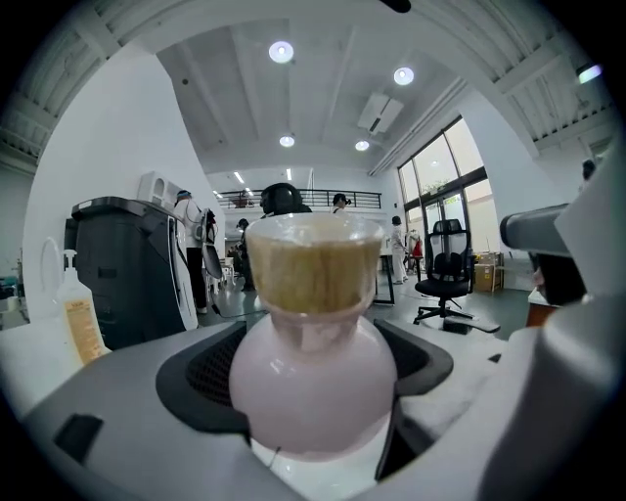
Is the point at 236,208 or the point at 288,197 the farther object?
the point at 236,208

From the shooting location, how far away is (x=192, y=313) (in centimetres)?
80.7

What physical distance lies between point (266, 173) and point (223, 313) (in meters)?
6.445

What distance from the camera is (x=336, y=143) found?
17.775 ft

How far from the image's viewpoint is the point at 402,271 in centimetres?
342.2

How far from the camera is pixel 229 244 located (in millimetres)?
5851

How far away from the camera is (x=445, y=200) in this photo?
11.038 ft

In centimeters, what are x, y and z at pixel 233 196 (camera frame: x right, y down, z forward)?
(-359.0, -249.3, 601.7)

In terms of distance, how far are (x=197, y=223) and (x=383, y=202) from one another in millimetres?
6760

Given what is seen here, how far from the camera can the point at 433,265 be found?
143.1 centimetres

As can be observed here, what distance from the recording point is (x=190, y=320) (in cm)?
75.1

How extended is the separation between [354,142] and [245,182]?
5.327 m

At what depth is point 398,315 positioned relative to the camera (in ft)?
5.201

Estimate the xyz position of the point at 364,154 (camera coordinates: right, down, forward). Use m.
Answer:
(2.358, -4.444, 5.865)

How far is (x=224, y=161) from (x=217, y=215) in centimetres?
369.0

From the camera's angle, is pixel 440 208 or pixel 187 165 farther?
pixel 440 208
